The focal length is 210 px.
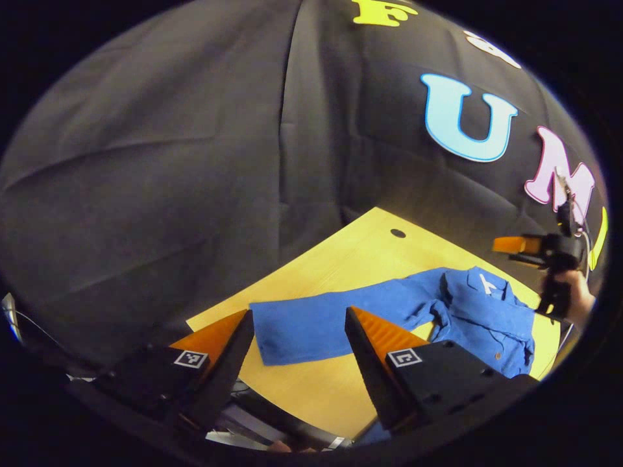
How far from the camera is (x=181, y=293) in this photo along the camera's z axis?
576mm

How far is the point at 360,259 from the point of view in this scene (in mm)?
436

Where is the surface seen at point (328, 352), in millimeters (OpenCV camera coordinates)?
(27, 186, 242)

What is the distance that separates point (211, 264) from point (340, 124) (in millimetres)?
708

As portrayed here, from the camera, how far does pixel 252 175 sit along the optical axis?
0.604m

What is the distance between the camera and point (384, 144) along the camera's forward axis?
0.601 metres

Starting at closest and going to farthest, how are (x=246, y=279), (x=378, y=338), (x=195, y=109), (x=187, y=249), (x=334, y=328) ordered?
1. (x=378, y=338)
2. (x=334, y=328)
3. (x=195, y=109)
4. (x=187, y=249)
5. (x=246, y=279)

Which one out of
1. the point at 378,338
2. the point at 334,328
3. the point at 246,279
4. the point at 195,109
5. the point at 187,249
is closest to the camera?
the point at 378,338

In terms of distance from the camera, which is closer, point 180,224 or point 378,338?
point 378,338

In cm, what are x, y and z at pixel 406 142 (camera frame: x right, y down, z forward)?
(30.8, -33.1, 55.6)

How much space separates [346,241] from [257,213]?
13.37 inches

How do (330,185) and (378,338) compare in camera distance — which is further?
(330,185)

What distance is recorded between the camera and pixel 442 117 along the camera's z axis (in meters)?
0.433

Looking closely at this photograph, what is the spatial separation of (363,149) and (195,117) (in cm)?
54.1

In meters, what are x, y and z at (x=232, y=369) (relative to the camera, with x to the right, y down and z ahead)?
(-0.042, 0.084, 0.083)

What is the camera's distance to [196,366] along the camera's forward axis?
0.199 feet

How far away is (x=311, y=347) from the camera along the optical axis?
0.811ft

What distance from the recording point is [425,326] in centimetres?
29.2

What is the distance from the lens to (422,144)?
0.531 m

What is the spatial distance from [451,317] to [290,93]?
809 millimetres

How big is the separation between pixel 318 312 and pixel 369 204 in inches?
21.36

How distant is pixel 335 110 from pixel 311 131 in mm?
130

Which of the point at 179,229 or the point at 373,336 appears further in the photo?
the point at 179,229
